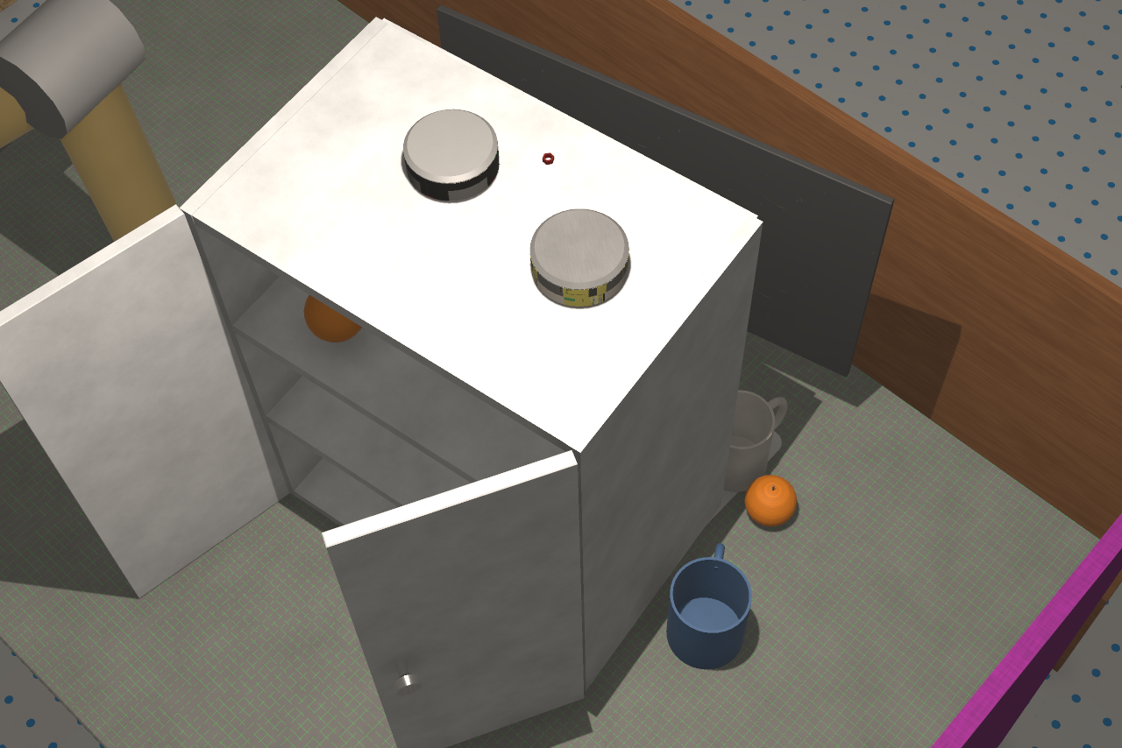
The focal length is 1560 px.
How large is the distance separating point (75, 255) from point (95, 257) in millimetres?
736

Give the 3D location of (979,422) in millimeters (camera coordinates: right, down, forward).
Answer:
(580, 67, 2160)

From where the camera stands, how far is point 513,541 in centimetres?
134.0

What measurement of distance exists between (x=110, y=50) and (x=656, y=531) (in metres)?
0.742

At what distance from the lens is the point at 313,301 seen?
4.945 feet

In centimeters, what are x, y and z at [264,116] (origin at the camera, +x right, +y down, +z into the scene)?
(-41.8, -36.3, 219.3)

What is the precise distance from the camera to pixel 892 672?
1749 millimetres

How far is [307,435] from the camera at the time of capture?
1.698m

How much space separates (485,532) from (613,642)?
0.479m

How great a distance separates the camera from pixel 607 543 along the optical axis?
1493mm

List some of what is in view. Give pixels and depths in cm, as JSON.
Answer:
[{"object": "mug", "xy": [708, 607], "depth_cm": 179.0}]

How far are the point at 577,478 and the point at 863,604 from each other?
2.082 feet

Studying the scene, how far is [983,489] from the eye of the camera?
6.120 feet

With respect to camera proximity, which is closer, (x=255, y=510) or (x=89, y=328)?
(x=89, y=328)

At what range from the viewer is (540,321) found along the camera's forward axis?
4.375 feet

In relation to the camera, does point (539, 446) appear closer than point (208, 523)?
Yes

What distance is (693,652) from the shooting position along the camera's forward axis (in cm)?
171.9
